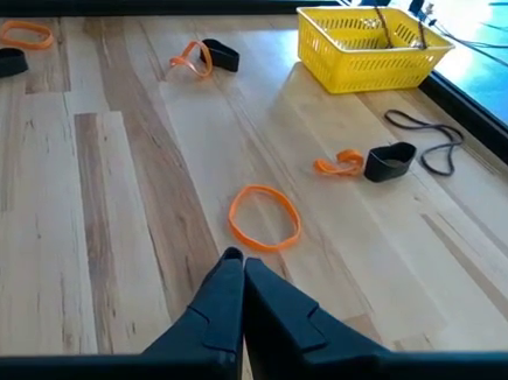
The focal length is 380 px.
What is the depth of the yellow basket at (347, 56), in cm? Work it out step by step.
True size ≈ 16.6 cm
Edge pixels: (298, 50), (450, 50)
Apparent size = 450 − 298 = 152 px
Depth = focal length × true size ÷ apparent size = 380 × 16.6 ÷ 152 = 41.5 cm
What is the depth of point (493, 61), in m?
2.660
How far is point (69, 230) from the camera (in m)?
0.266
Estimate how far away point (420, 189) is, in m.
0.337
